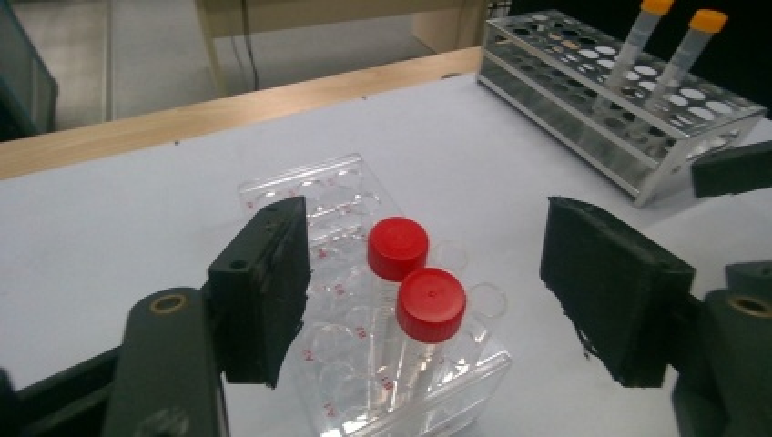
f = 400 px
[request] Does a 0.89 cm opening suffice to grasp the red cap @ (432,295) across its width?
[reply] No
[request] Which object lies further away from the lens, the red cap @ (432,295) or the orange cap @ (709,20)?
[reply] orange cap
